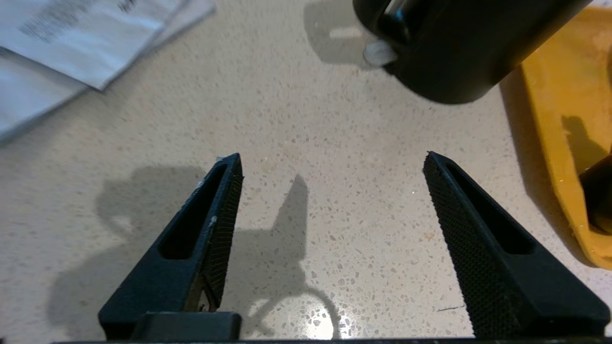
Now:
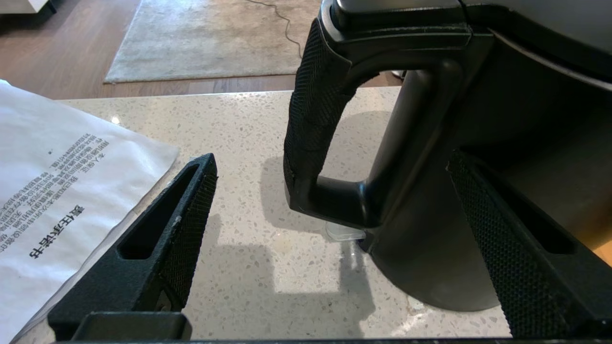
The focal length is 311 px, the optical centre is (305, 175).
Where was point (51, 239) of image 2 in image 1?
[134, 0]
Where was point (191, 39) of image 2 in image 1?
out of view
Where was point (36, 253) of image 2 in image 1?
[124, 8]
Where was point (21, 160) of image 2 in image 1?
out of view
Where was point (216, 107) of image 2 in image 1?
out of view
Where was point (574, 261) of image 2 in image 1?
on the gripper
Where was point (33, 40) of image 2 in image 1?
out of view
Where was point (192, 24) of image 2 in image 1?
out of view
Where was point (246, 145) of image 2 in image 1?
out of view
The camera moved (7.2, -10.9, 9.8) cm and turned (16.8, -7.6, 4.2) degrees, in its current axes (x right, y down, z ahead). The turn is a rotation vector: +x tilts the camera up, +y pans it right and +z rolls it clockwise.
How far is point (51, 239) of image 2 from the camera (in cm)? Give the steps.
Match in image 1: (134, 0)
Lens distortion: small
With the camera's turn undone = (134, 0) rotated by (-16.8, 7.6, -4.2) degrees = (191, 121)
Shift in x = 191 - 51 = 140 px
Pixels from centre = 191 - 305 = -114 px
Depth = (focal length × move right - pixels from centre × move ahead) / shift = (311 × 7.2 - (-114) × 9.8) / 140 = (2239.2 - (-1117.2)) / 140 = 3356.4 / 140 = 24.0 cm
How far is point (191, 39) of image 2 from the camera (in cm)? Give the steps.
Match in image 1: out of view, so can't triangulate
Depth ≈ 182.7 cm
